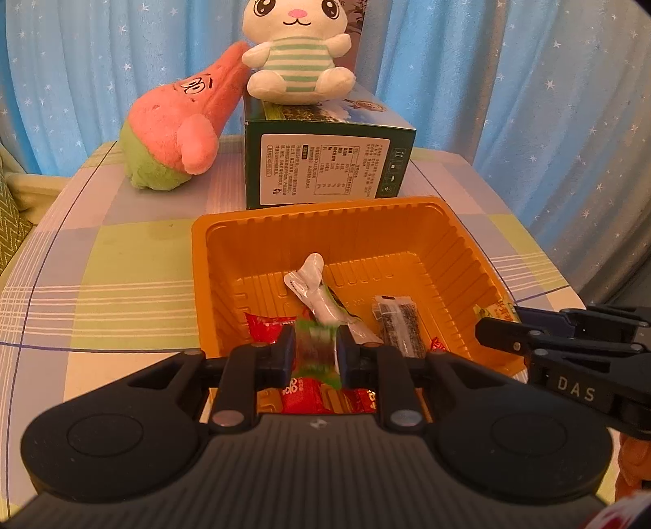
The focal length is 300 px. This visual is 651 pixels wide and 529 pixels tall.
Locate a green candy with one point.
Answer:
(316,346)

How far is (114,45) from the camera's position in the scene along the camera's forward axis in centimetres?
48.7

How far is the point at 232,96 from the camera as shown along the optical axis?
37.7 cm

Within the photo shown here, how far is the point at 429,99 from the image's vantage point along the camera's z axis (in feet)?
2.018

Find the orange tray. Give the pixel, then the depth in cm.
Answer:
(309, 215), 28.4 cm

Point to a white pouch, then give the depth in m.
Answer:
[322, 295], 0.271 m

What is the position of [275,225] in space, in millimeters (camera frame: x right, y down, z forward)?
(-39, -30, 277)

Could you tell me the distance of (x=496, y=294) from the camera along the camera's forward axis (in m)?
0.259

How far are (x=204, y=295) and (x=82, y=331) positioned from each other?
0.525 feet

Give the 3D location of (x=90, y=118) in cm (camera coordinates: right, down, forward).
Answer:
(-68.9, -42.2, 65.5)

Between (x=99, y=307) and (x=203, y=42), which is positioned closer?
(x=99, y=307)

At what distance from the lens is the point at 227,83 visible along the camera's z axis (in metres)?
0.364

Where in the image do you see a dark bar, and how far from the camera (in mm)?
(401, 322), 268 mm

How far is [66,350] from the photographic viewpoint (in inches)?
8.28

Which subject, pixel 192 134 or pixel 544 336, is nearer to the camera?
pixel 544 336

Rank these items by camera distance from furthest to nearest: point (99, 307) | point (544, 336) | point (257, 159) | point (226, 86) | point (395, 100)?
point (395, 100) → point (226, 86) → point (257, 159) → point (99, 307) → point (544, 336)

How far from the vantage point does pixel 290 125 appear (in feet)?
0.988

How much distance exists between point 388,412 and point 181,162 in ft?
1.213

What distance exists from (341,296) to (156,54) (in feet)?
2.208

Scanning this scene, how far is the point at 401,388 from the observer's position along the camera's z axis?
7.2cm

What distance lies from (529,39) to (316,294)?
0.737 metres
